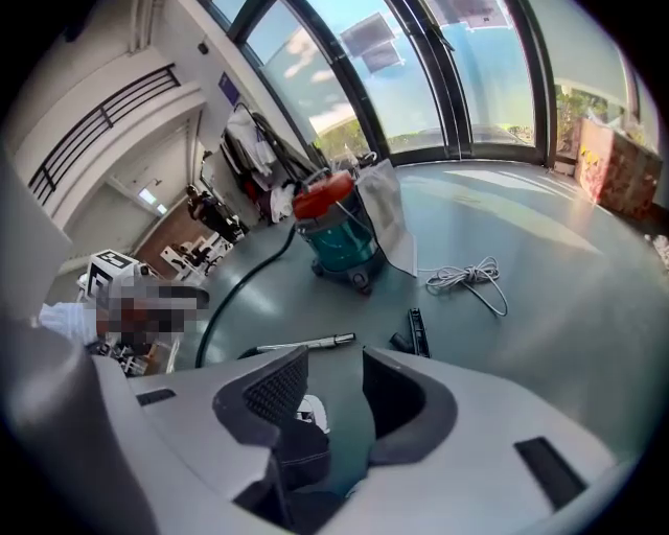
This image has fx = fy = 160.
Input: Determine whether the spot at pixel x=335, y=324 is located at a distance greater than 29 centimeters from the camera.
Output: yes
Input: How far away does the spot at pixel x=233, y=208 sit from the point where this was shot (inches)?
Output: 106.3 inches, roughly.
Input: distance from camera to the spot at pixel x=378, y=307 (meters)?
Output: 0.587 meters, roughly.
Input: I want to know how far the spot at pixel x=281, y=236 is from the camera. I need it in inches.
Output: The spot at pixel x=281, y=236 sits about 60.2 inches away.
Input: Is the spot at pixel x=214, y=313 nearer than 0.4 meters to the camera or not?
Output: no
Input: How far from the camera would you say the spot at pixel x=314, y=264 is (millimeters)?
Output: 803 millimeters from the camera.
